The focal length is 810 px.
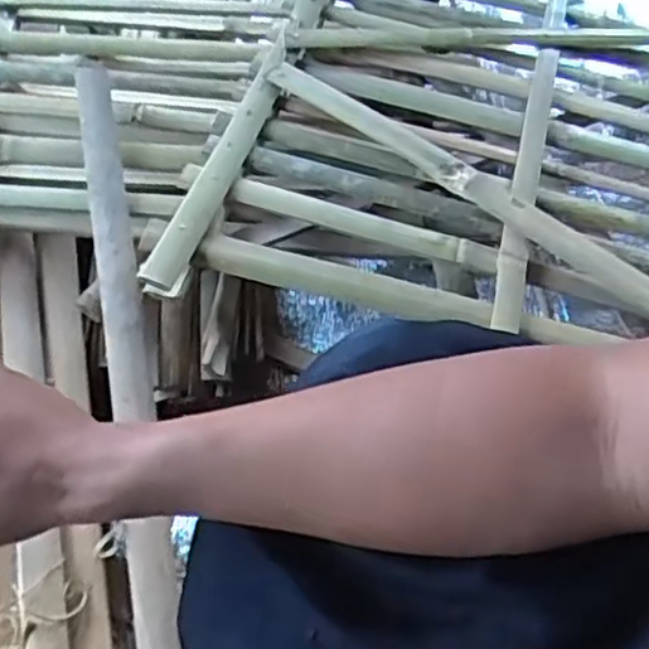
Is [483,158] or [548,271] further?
[483,158]

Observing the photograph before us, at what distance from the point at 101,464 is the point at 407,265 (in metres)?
0.378

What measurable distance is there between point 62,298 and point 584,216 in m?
0.431

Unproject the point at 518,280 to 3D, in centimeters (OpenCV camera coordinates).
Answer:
(15.0, -3.4, 61.9)

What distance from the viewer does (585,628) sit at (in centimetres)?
36.2

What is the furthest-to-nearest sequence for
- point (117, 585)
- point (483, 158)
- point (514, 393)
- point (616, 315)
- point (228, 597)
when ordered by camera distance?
1. point (483, 158)
2. point (616, 315)
3. point (117, 585)
4. point (228, 597)
5. point (514, 393)

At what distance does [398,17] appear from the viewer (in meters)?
0.808

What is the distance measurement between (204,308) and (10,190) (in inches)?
6.98

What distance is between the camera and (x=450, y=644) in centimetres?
36.9

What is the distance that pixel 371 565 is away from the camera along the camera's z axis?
386 mm

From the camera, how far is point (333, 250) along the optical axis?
67.1 centimetres

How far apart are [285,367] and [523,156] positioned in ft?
0.910

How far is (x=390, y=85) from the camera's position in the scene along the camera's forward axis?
29.14 inches

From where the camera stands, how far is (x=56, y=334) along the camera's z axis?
62.3 cm

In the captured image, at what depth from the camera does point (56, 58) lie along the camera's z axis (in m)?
0.729

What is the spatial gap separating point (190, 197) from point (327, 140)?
5.31 inches

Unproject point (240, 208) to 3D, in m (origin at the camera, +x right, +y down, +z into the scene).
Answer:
(-0.067, -0.093, 0.644)

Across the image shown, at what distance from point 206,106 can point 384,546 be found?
1.533 feet

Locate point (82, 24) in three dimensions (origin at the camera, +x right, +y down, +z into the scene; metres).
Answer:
(-0.241, -0.299, 0.789)

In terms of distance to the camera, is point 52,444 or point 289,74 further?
point 289,74

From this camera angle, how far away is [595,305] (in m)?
0.632

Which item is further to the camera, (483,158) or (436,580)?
(483,158)

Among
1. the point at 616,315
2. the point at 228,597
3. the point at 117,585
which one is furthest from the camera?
the point at 616,315
